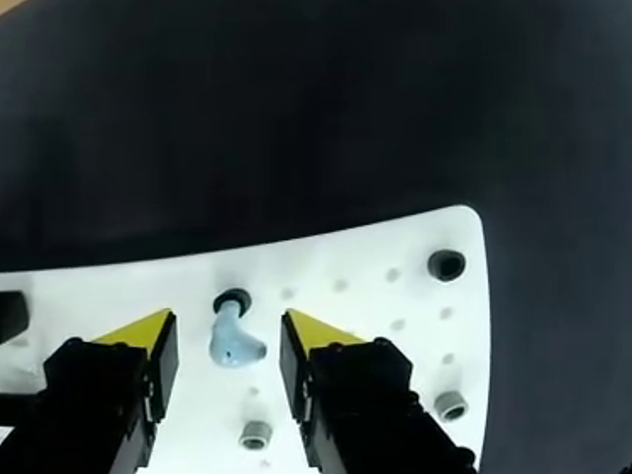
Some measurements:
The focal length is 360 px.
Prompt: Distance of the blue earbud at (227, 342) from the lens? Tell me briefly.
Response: The depth of the blue earbud at (227, 342) is 4.1 in.

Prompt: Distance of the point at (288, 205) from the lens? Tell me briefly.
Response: The depth of the point at (288, 205) is 5.5 in.

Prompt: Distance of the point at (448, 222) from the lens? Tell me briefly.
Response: The depth of the point at (448, 222) is 5.2 in.

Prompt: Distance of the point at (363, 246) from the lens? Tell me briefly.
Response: The depth of the point at (363, 246) is 5.3 in.

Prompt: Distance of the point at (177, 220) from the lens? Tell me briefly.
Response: The depth of the point at (177, 220) is 5.5 in.

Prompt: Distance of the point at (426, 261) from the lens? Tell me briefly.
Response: The depth of the point at (426, 261) is 5.2 in.

